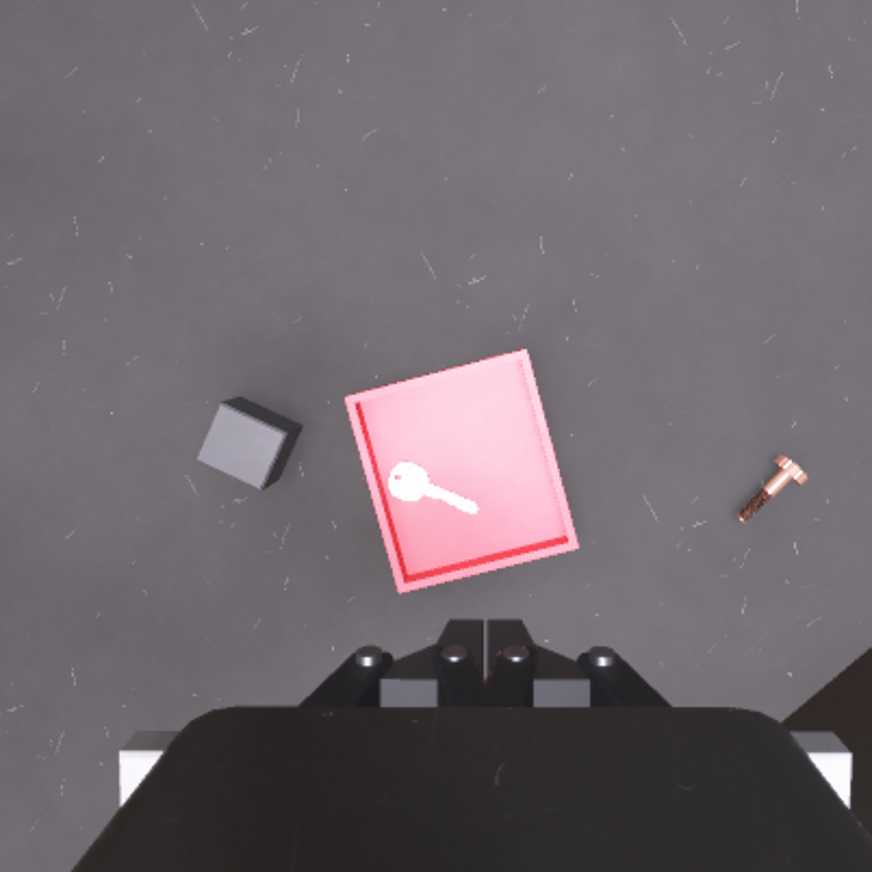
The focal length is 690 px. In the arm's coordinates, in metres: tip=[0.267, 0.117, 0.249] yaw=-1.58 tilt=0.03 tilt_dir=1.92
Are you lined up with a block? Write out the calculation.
Block: at (248, 443)
Going straight down, the gripper lands at: (498, 443)
Error right in the image ≈ -0.137 m
Error up in the image ≈ 0.004 m
Image right, in the arm's axes = (cos(yaw), sin(yaw)) = (cos(-1.58), sin(-1.58)) = (-0.009, -1.000)
Image up, in the arm's axes = (-sin(yaw), cos(yaw)) = (1.000, -0.009)
Move = error right * image right + error up * image up = -0.137 * (-0.009, -1.000) + 0.004 * (1.000, -0.009) = (0.005, 0.137) m
Goal = tip + move = (0.267, 0.117) + (0.005, 0.137) = (0.272, 0.254) m
Length of the move = sqrt(0.005^2 + 0.137^2) = 0.137 m
Lined up (within 0.02 m)? 0.137 >= 0.02, so no
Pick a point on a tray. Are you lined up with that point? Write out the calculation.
Tray: at (471, 458)
Going straight down, the gripper lands at: (498, 443)
Error right in the image ≈ -0.016 m
Error up in the image ≈ -0.009 m
Image right, in the arm's axes = (cos(yaw), sin(yaw)) = (cos(-1.58), sin(-1.58)) = (-0.009, -1.000)
Image up, in the arm's axes = (-sin(yaw), cos(yaw)) = (1.000, -0.009)
Move = error right * image right + error up * image up = -0.016 * (-0.009, -1.000) + (-0.009) * (1.000, -0.009) = (-0.009, 0.016) m
Goal = tip + move = (0.267, 0.117) + (-0.009, 0.016) = (0.258, 0.133) m
Length of the move = sqrt((-0.009)^2 + 0.016^2) = 0.018 m
Lined up (within 0.02 m)? 0.018 < 0.02, so yes
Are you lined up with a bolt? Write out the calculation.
Bolt: at (773, 486)
Going straight down, the gripper lands at: (498, 443)
Error right in the image ≈ 0.156 m
Error up in the image ≈ -0.023 m
Image right, in the arm's axes = (cos(yaw), sin(yaw)) = (cos(-1.58), sin(-1.58)) = (-0.009, -1.000)
Image up, in the arm's axes = (-sin(yaw), cos(yaw)) = (1.000, -0.009)
Move = error right * image right + error up * image up = 0.156 * (-0.009, -1.000) + (-0.023) * (1.000, -0.009) = (-0.024, -0.156) m
Goal = tip + move = (0.267, 0.117) + (-0.024, -0.156) = (0.243, -0.039) m
Length of the move = sqrt((-0.024)^2 + (-0.156)^2) = 0.158 m
Lined up (within 0.02 m)? 0.158 >= 0.02, so no
